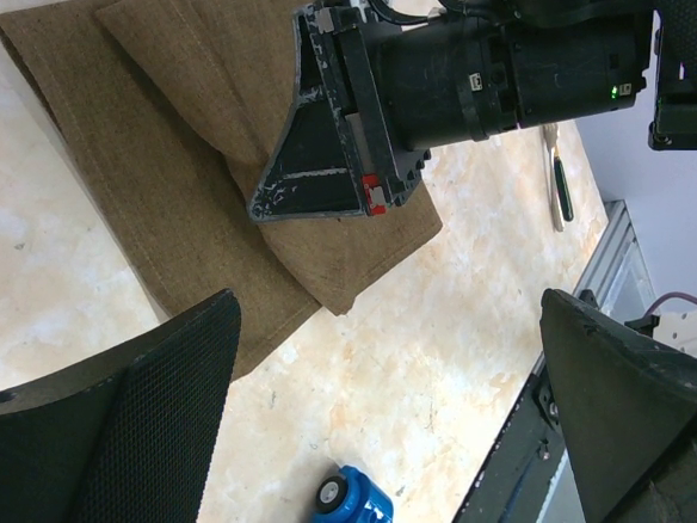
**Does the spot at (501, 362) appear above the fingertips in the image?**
no

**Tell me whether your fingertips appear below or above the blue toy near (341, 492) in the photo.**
above

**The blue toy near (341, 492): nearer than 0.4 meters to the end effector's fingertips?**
yes

